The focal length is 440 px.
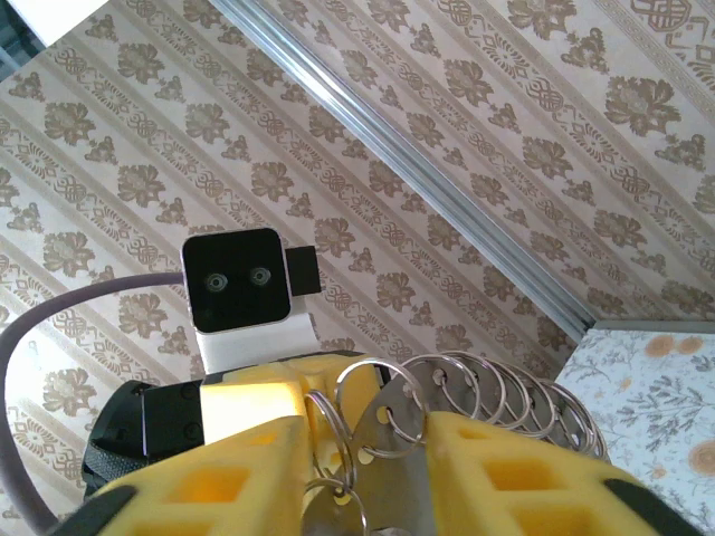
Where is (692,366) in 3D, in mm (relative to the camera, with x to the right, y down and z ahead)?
(400, 120, 521)

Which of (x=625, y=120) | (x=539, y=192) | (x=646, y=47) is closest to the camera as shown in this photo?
(x=646, y=47)

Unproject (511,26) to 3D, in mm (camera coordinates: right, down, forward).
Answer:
(151, -243, 434)

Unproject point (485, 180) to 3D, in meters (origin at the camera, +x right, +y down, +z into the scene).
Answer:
(0.192, -0.135, 0.671)

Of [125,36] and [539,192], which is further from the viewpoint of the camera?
[125,36]

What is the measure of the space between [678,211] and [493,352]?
0.37 m

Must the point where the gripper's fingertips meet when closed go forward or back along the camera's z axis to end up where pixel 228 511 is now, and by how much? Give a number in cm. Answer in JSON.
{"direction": "back", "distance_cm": 3.5}

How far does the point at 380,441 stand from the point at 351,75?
668mm

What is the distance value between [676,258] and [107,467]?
2.018 feet

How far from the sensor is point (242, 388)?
0.357 feet

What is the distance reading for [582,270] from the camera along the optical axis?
0.69 m

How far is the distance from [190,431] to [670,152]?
0.49 metres

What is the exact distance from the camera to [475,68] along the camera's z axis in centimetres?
51.0

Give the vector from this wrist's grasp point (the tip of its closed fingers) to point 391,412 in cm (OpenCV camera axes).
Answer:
(0.7, 0.4, 2.5)

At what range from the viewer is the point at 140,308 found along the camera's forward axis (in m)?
0.64

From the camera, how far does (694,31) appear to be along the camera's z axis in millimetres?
337

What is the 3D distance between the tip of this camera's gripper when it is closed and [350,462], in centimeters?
1.1

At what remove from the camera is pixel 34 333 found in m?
0.61

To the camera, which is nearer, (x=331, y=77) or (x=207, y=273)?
(x=207, y=273)

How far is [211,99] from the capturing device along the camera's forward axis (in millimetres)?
696

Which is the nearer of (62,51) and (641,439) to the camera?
(641,439)

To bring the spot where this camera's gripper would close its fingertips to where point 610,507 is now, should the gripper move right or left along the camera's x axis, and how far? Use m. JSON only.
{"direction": "right", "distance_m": 0.032}

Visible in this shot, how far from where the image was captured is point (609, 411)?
574 millimetres

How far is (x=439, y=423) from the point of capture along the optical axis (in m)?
0.08

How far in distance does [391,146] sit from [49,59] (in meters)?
0.53

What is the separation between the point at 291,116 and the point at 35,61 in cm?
37.9

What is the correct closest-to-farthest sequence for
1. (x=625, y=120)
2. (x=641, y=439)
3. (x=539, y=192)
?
(x=625, y=120)
(x=641, y=439)
(x=539, y=192)
